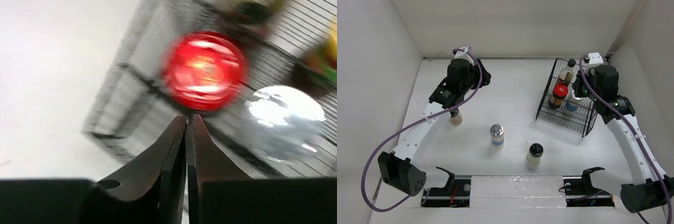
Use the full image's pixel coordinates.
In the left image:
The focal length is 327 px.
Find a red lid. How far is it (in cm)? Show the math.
Location: (203, 69)
Opposite edges: (185, 106), (224, 36)
Apparent size = sqrt((224 - 185)^2 + (106 - 36)^2) = 80 px
Physical size ≈ 6.4 cm
Distance = focal length * physical size / apparent size = 327 * 6.4 / 80 = 26.2 cm
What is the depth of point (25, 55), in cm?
45.5
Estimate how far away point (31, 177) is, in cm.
41.7
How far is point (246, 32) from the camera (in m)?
0.253
